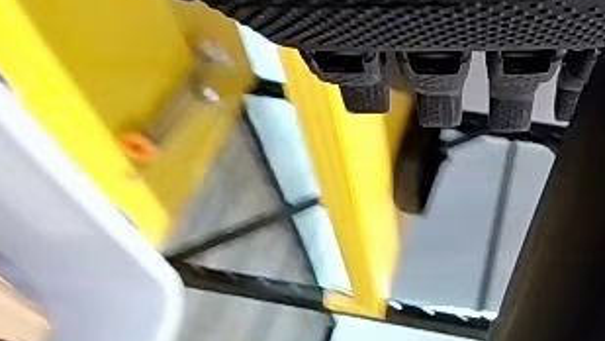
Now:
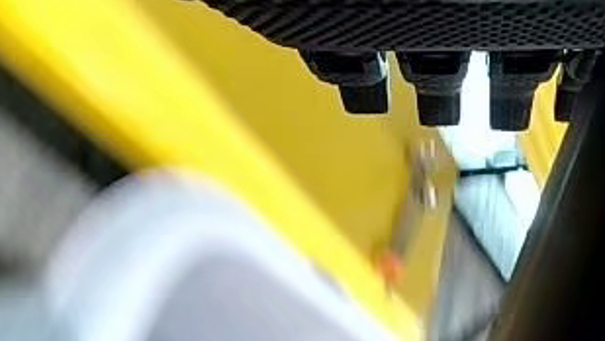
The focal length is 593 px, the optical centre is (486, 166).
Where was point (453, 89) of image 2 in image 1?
on the gripper
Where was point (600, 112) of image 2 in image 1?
on the gripper
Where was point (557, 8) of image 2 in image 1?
on the gripper
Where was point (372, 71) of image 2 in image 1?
on the gripper
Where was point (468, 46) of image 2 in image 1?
on the gripper
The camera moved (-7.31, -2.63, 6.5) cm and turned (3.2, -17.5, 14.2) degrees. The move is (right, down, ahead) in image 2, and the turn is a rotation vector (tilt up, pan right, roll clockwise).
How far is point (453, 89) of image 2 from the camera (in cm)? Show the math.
Same point in image 1: it moves with the camera, so can't triangulate
Estimated depth ≈ 16.4 cm
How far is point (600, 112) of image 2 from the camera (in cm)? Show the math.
Same point in image 1: it moves with the camera, so can't triangulate
Estimated depth ≈ 6.0 cm
